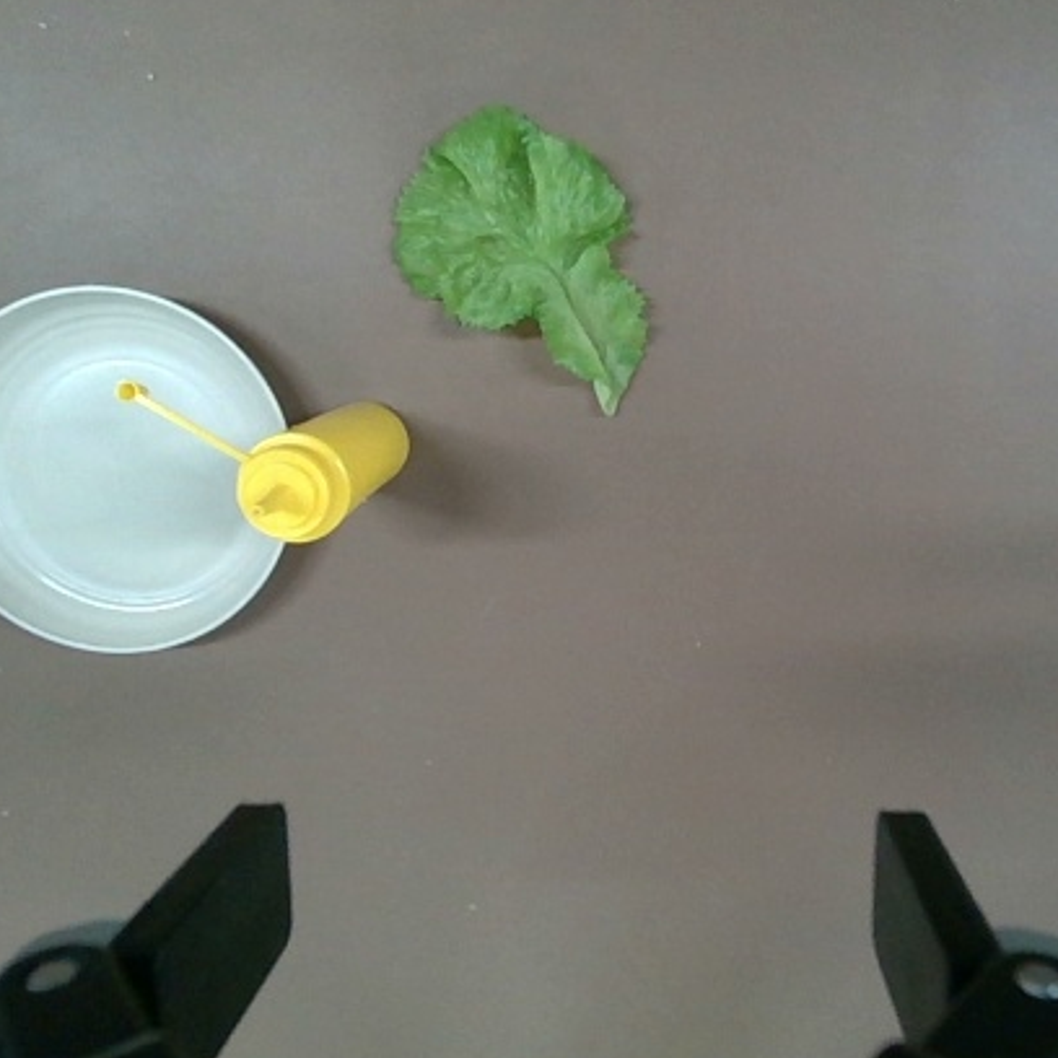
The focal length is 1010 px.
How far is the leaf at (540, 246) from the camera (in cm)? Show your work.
Actual size ≈ 14.1 cm
Edge pixels: (420, 172), (645, 311)
Apparent size = √((645 − 420)² + (311 − 172)²) = 264 px
Distance = focal length × actual size ÷ apparent size = 1010 × 14.1 ÷ 264 = 53.9 cm
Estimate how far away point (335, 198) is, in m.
0.54
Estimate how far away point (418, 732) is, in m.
0.59
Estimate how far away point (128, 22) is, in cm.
52.0
